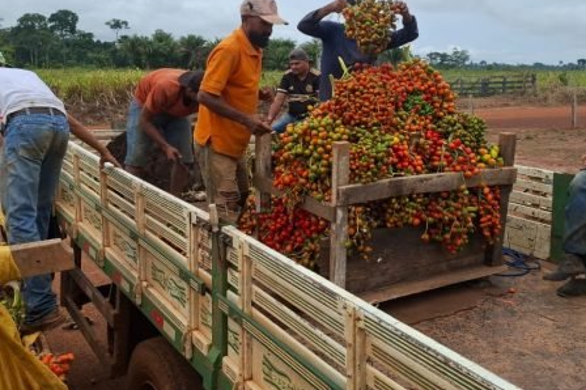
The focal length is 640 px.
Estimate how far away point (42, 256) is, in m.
2.406
